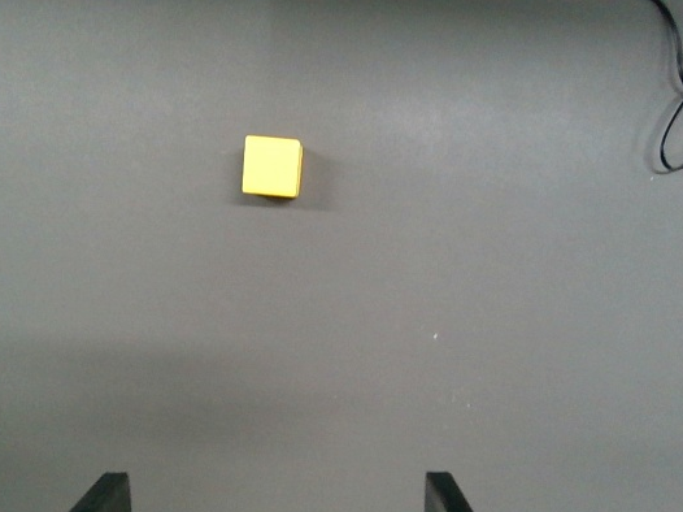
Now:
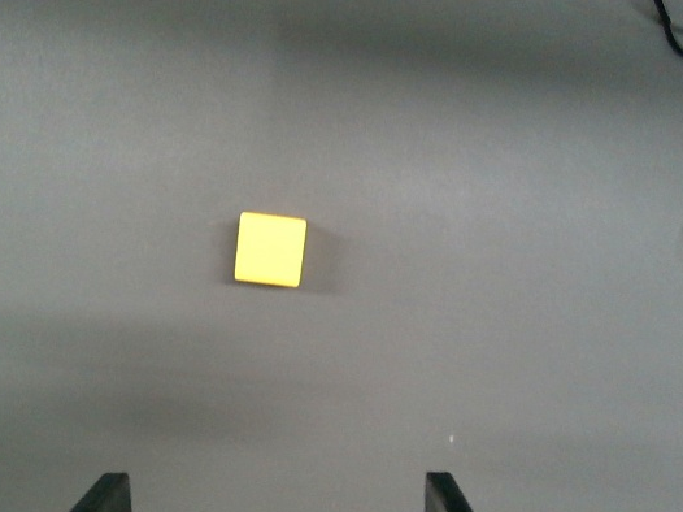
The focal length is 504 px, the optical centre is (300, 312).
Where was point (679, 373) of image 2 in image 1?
[637, 272]
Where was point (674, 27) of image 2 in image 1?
out of view
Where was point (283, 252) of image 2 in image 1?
[282, 167]
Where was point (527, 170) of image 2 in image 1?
[492, 95]
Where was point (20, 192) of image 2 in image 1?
[65, 133]
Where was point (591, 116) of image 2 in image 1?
[546, 44]
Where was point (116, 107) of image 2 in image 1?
[141, 57]
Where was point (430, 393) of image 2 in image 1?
[415, 295]
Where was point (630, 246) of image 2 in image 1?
[587, 158]
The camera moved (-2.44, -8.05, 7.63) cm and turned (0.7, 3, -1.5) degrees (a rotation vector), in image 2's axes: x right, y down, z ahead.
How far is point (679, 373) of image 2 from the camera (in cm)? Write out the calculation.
Match in image 1: (637, 272)
Lens distortion: small
With the camera's turn undone = (637, 272) rotated by (-0.7, -3, 1.5) degrees = (601, 288)
Parallax in y = 288 - 373 = -85 px
Pixels from centre = 288 - 312 = -24 px
Depth = (focal length · move down - pixels from centre · move ahead) / parallax = (504 · (-8.05) - (-24) · 7.63) / (-85) = (-4057.2 - (-183.12)) / (-85) = -3874.08 / (-85) = 45.6 cm
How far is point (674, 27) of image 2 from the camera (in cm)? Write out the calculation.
Match in image 1: out of view, so can't triangulate
Depth ≈ 39.7 cm
